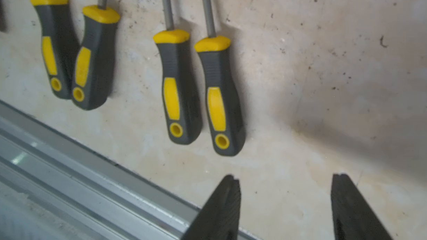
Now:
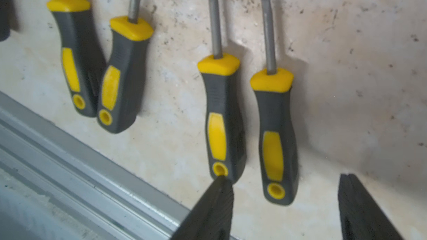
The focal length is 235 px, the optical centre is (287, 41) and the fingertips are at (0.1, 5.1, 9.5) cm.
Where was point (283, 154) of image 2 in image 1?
[224, 106]
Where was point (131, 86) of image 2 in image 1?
[101, 64]
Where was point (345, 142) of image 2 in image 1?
[277, 95]
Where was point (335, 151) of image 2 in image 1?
[271, 104]
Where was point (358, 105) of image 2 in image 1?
[283, 61]
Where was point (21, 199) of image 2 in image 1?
[0, 201]
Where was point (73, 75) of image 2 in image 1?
[51, 60]
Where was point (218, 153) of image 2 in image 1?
[173, 114]
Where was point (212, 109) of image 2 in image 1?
[166, 74]
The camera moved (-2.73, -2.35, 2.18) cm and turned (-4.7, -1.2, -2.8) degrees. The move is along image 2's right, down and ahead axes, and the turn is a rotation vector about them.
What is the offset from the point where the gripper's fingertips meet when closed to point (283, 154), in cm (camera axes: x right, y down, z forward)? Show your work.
Match in image 1: (224, 106)
Lens distortion: small
Corrected for the turn = (224, 106) rotated by (4.7, 1.2, 2.8) degrees = (228, 82)
Shift in y = 82 − 154 = -72 px
Pixels from centre = 82 − 41 = 41 px
Depth = (focal length × move down − pixels from centre × move ahead) ÷ shift = (235 × (-2.35) − 41 × 2.18) ÷ (-72) = (-552.25 − 89.38) ÷ (-72) = -641.63 ÷ (-72) = 8.9 cm
Right of the camera ≈ -0.2 cm
Down from the camera ≈ 4.0 cm
From the fingertips = (right, down, depth) − fingertips = (-0.2, 4.0, 8.9) − (0.1, 5.1, 9.5) = (-0.3, -1.1, -0.6) cm
Between the fingers? maybe
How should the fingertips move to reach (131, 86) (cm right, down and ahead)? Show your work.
Match in image 1: (101, 64)
Lens distortion: small
Corrected for the turn = (101, 64) rotated by (4.7, 1.2, 2.8) degrees = (109, 36)
Shift in y = 36 − 86 = -50 px
Pixels from centre = 36 − 41 = -5 px
Depth = (focal length × move down − pixels from centre × move ahead) ÷ shift = (235 × (-2.35) − (-5) × 2.18) ÷ (-50) = (-552.25 − (-10.9)) ÷ (-50) = -541.35 ÷ (-50) = 10.8 cm
Right of the camera ≈ -7.2 cm
Down from the camera ≈ 1.9 cm
From the fingertips = (right, down, depth) − fingertips = (-7.2, 1.9, 10.8) − (0.1, 5.1, 9.5) = (-7.3, -3.2, 1.3) cm
Between the fingers? no
